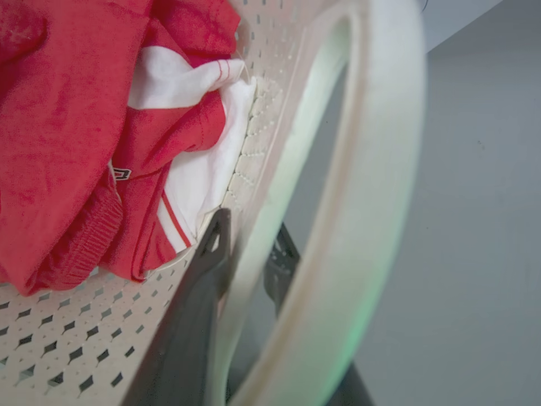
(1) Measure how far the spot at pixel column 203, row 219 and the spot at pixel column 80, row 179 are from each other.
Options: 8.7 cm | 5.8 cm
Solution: 8.7 cm
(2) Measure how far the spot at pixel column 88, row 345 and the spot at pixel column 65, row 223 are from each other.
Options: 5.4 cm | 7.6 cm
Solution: 7.6 cm
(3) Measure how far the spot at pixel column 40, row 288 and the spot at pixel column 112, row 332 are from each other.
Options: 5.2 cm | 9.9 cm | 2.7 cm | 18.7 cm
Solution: 5.2 cm
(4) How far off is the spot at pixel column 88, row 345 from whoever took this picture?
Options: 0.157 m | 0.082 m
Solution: 0.157 m
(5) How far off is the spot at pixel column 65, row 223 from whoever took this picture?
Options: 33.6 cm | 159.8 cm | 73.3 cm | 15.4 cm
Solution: 15.4 cm
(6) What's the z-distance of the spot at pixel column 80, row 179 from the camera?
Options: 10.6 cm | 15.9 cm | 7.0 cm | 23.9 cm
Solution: 15.9 cm
